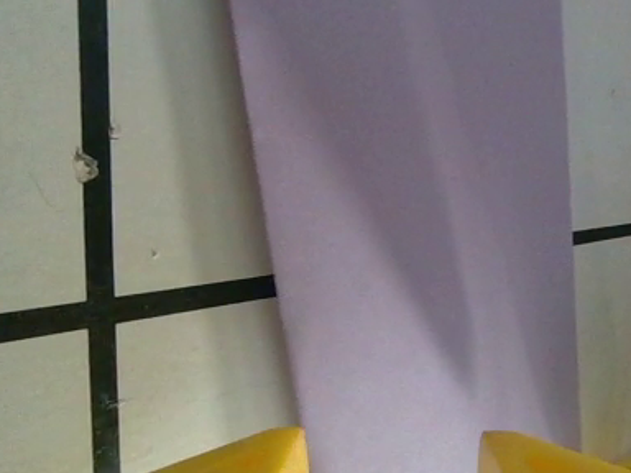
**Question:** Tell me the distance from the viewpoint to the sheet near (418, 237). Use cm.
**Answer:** 13.6 centimeters.

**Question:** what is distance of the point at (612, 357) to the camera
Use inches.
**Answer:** 7.7 inches.

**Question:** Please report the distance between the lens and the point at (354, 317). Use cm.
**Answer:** 12.8 centimeters.

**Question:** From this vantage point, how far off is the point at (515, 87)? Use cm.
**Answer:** 15.0 centimeters.

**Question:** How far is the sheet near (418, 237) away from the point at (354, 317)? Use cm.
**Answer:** 2.3 centimeters.

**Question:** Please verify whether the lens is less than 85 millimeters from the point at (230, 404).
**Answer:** No.

